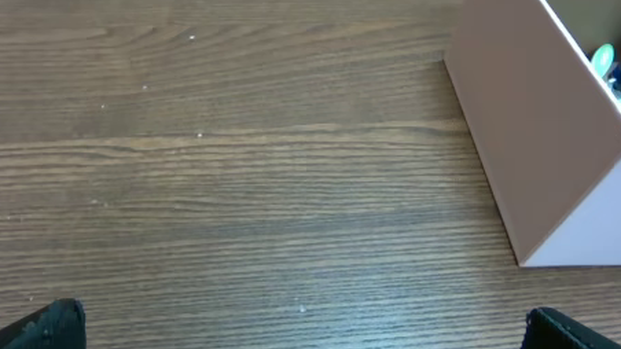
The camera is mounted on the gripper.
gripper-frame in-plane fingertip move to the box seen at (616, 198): right 13.4 cm, down 2.5 cm
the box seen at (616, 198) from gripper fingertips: 16.6 cm
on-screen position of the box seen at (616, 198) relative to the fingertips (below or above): above
